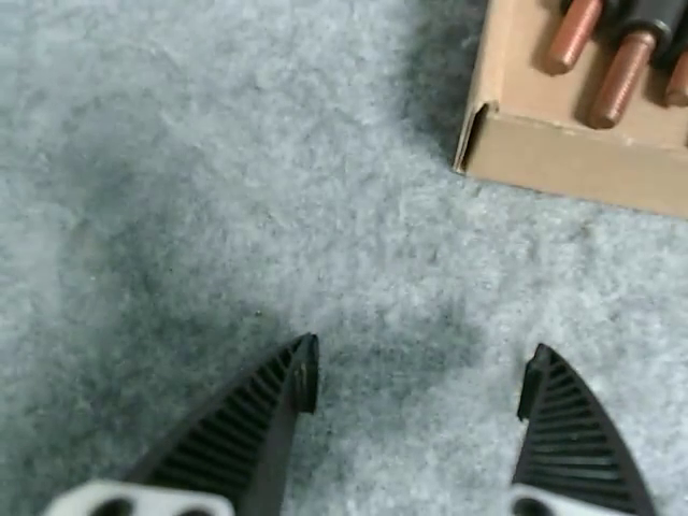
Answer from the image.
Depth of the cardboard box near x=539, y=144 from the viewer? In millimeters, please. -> 124 millimeters
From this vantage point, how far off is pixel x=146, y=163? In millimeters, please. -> 159 millimeters
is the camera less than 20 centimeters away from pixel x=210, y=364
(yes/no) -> yes
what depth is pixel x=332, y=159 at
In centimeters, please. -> 15.7 centimeters
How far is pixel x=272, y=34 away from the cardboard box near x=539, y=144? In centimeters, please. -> 10.2 centimeters
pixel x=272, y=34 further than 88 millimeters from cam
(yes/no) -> yes
